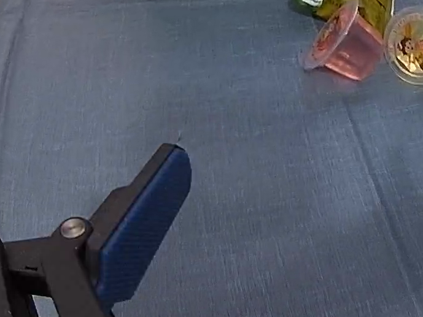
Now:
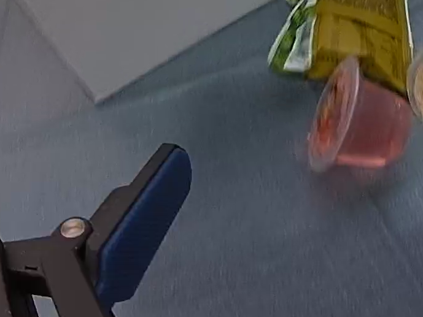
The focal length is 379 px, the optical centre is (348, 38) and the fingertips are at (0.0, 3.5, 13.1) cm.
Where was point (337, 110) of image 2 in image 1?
[336, 31]
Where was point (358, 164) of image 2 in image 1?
[340, 73]
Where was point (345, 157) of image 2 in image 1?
[331, 65]
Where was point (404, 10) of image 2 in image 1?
out of view
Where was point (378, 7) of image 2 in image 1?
out of view
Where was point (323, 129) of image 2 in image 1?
[322, 44]
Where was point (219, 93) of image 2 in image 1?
[247, 11]
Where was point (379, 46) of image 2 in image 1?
[370, 6]
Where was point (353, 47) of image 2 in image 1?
out of view
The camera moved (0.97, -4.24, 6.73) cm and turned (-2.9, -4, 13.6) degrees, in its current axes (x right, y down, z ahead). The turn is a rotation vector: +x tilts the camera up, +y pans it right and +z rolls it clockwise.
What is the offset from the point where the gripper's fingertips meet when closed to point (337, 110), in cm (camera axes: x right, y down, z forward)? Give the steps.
Match in image 1: (336, 31)
Lens distortion: small
With the camera's turn undone = (336, 31) rotated by (2.9, 4, -13.6) degrees = (359, 12)
Shift in y = 12 - 110 = -98 px
Pixels from centre = 12 - 38 = -26 px
Depth = (focal length * move down - pixels from centre * move ahead) / shift = (379 * (-4.24) - (-26) * 6.73) / (-98) = (-1606.96 - (-174.98)) / (-98) = -1431.98 / (-98) = 14.6 cm
Right of the camera = (x - centre x) * depth / focal length = (337 - 348) * 14.6 / 379 = -0.4 cm
Down from the camera = (y - centre y) * depth / focal length = (110 - 38) * 14.6 / 379 = 2.8 cm
From the fingertips = (right, down, depth) - fingertips = (-0.4, 2.8, 14.6) - (0.0, 3.5, 13.1) = (-0.4, -0.7, 1.5) cm
Between the fingers? no
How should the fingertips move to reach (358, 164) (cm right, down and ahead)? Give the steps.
Match in image 1: (340, 73)
Lens distortion: small
With the camera's turn undone = (340, 73) rotated by (2.9, 4, -13.6) degrees = (372, 52)
Shift in y = 52 - 164 = -112 px
Pixels from centre = 52 - 38 = 14 px
Depth = (focal length * move down - pixels from centre * move ahead) / shift = (379 * (-4.24) - 14 * 6.73) / (-112) = (-1606.96 - 94.22) / (-112) = -1701.18 / (-112) = 15.2 cm
Right of the camera = (x - centre x) * depth / focal length = (358 - 348) * 15.2 / 379 = 0.4 cm
Down from the camera = (y - centre y) * depth / focal length = (164 - 38) * 15.2 / 379 = 5.1 cm
From the fingertips = (right, down, depth) - fingertips = (0.4, 5.1, 15.2) - (0.0, 3.5, 13.1) = (0.4, 1.6, 2.1) cm
Between the fingers? no
